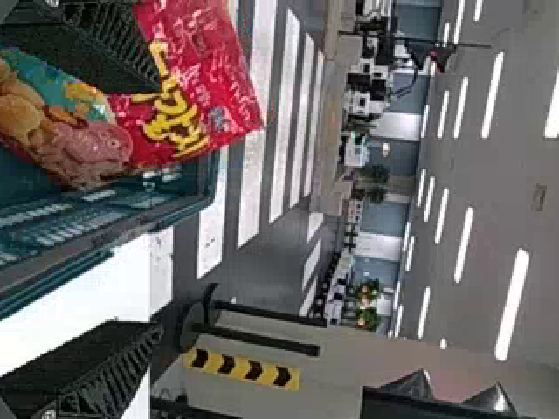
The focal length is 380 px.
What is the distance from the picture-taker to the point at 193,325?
8.347 feet

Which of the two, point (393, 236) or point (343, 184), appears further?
point (393, 236)

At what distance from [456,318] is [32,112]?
6588 millimetres

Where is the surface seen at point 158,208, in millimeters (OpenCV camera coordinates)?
(-122, -1, 394)

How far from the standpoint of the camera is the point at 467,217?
6053mm

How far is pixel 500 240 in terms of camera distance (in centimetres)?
446.9

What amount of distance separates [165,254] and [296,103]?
118.69 inches

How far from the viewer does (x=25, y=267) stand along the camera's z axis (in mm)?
242

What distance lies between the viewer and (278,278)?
16.751 ft

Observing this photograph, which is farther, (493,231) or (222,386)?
(493,231)

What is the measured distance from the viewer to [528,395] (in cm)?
236.7

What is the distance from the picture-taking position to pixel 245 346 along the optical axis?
2.680 meters

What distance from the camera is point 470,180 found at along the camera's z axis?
6236mm

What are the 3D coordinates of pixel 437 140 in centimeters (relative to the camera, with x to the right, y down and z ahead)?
(434.3, -189.8, 1008.6)

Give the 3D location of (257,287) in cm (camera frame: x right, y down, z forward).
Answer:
(-22.8, 84.4, 414.3)

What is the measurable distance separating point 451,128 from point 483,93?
7.703ft

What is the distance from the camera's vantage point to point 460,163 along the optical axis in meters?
7.199

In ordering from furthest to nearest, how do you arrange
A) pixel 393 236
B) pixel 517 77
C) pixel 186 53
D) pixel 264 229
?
pixel 393 236, pixel 517 77, pixel 264 229, pixel 186 53

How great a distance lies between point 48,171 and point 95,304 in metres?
0.217

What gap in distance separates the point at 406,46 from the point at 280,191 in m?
3.353

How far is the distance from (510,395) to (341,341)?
1.178m

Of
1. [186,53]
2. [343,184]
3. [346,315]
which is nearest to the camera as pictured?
[186,53]

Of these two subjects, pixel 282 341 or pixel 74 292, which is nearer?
pixel 74 292
